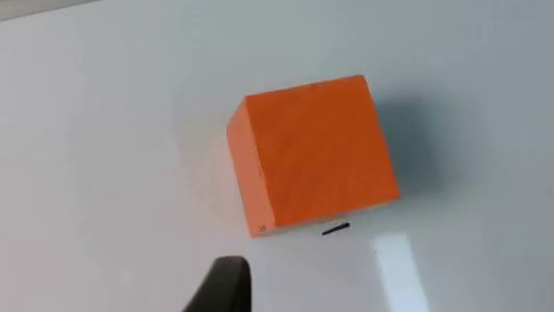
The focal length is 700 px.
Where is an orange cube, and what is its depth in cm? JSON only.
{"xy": [308, 149], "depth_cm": 25.8}
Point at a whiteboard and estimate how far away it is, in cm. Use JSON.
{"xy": [89, 204], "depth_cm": 28.9}
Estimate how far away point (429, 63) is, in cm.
34.2
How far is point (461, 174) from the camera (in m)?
0.329
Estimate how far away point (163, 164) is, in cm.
30.0
